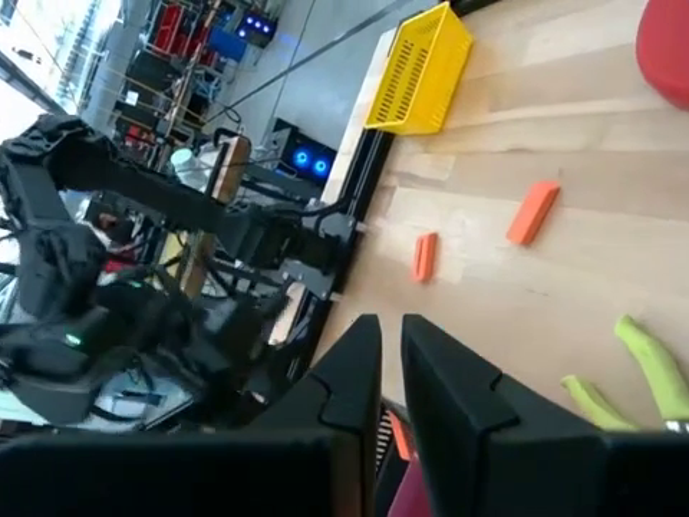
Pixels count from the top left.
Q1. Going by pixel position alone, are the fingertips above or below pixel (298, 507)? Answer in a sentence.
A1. The fingertips appear above pixel (298, 507) in the camera image.

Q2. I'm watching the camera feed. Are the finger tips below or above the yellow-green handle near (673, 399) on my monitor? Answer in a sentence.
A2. The finger tips appear above the yellow-green handle near (673, 399) in the photo.

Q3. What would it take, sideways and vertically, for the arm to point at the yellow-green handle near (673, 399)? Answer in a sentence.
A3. Centering the claw on the yellow-green handle near (673, 399) means moving it 16.7 cm right and 10.8 cm down.

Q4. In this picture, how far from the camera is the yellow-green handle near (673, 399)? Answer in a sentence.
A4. The distance from the camera to the yellow-green handle near (673, 399) is 25.5 cm.

